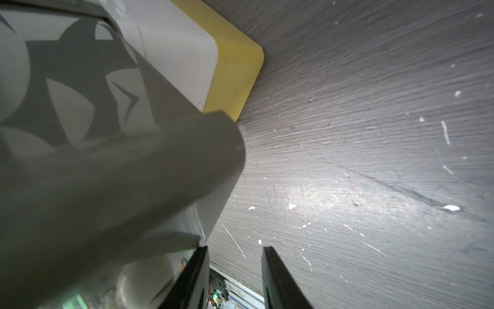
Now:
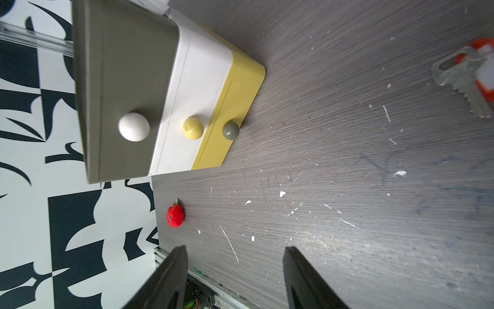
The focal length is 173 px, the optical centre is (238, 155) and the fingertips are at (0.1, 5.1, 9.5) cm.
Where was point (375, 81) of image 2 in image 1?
[436, 84]
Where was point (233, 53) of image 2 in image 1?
[217, 42]
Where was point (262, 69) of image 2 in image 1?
[259, 54]
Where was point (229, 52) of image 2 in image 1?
[212, 42]
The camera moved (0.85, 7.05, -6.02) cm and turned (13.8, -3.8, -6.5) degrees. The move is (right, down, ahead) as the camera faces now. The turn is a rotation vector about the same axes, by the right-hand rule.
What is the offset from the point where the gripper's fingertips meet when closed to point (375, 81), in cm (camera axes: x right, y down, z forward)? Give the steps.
In image 1: (436, 84)
Lens distortion: small
With the camera's turn undone = (436, 84) rotated by (-13.8, 3.8, 6.5) degrees = (457, 149)
Disparity in x = 457 − 375 = 82 px
Pixels from centre = 457 − 238 = 219 px
Depth = (focal length × move right − pixels from centre × move ahead) / disparity = (173 × 0.85 − 219 × (-6.02)) / 82 = (147.05 − (-1318.38)) / 82 = 1465.43 / 82 = 17.9 cm
Right of the camera ≈ 14.2 cm
Down from the camera ≈ -7.2 cm
From the fingertips = (right, down, depth) − fingertips = (14.2, -7.2, 17.9) − (0.1, 5.1, 9.5) = (14.1, -12.3, 8.4) cm
Between the fingers? no
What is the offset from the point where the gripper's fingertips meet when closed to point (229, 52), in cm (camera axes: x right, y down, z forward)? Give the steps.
In image 1: (212, 42)
Lens distortion: small
With the camera's turn undone = (212, 42) rotated by (-13.8, 3.8, 6.5) degrees = (235, 93)
Disparity in y = 93 − 52 = 41 px
Pixels from centre = 93 − 155 = -62 px
Depth = (focal length × move down − pixels from centre × move ahead) / disparity = (173 × 7.05 − (-62) × (-6.02)) / 41 = (1219.65 − 373.24) / 41 = 846.41 / 41 = 20.6 cm
Right of the camera ≈ -1.0 cm
Down from the camera ≈ -11.4 cm
From the fingertips = (right, down, depth) − fingertips = (-1.0, -11.4, 20.6) − (0.1, 5.1, 9.5) = (-1.1, -16.5, 11.1) cm
Between the fingers? no
